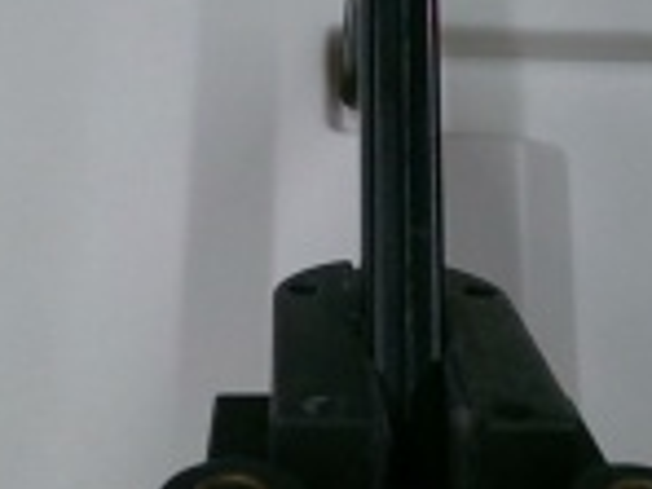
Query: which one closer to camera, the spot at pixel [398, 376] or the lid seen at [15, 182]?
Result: The spot at pixel [398, 376] is nearer.
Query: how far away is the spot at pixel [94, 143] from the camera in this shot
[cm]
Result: About 13.0cm.
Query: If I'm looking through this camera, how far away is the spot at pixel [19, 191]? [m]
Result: Close to 0.126m.
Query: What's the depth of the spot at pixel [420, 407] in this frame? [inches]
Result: Roughly 3.4in.
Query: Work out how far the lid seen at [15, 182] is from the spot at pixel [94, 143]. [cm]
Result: It comes to 1.2cm.
